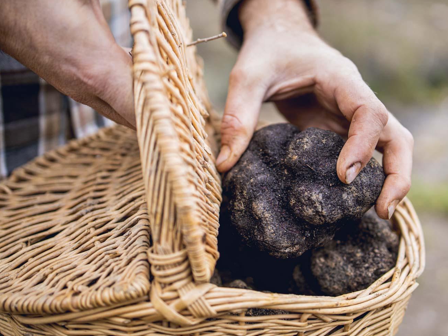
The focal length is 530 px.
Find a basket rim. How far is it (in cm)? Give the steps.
Location: (289, 303)
Edge pixels: (21, 323), (422, 266)
Size in pixels = √((422 − 21)² + (323 − 266)²) = 405 px
Real size ≈ 21.1 cm
Distance from the camera = focal length × real size ÷ size in pixels = 530 × 21.1 ÷ 405 = 27.6 cm
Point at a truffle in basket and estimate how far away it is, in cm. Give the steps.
Location: (294, 191)
Edge pixels: (221, 206), (383, 173)
Size in pixels = √((383 − 221)² + (206 − 173)²) = 165 px
Real size ≈ 9.9 cm
Distance from the camera = focal length × real size ÷ size in pixels = 530 × 9.9 ÷ 165 = 31.8 cm
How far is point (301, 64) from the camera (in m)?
0.371
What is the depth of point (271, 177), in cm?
33.3
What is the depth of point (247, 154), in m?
0.349
